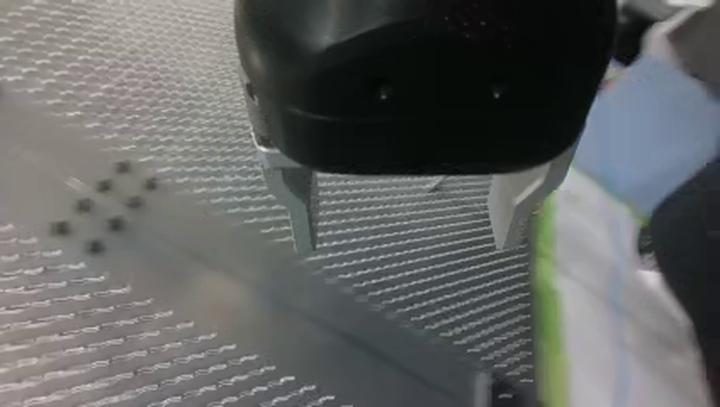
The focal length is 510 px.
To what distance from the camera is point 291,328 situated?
1.590 ft

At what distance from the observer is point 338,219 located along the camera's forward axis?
612mm

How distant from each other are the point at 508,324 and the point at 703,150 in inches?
39.90

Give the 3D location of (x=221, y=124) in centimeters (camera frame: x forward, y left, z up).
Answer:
(60.2, 16.8, 11.1)

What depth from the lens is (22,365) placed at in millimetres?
351

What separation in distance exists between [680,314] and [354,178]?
71.2cm

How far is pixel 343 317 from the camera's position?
1.728 feet

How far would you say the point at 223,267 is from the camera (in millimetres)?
485

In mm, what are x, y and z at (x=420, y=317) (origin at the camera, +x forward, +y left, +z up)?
(586, -62, -112)

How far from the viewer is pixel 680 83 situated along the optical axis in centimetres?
139.1

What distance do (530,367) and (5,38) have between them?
68.0cm

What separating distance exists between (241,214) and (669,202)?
979 millimetres

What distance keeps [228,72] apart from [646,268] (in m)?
0.873

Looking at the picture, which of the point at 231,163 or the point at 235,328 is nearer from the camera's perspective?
the point at 235,328

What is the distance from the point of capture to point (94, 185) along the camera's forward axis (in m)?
0.464

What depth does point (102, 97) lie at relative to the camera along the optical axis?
532 mm

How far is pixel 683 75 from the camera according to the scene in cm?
140.2

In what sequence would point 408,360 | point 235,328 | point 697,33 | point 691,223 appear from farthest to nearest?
point 697,33 > point 691,223 > point 408,360 > point 235,328

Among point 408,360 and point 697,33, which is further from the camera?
point 697,33

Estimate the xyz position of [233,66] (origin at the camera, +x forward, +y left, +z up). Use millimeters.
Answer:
(683, 175, 202)

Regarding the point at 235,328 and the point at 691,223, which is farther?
the point at 691,223

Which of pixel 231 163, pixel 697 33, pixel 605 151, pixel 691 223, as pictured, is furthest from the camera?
pixel 697 33

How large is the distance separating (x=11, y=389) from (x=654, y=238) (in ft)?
3.723
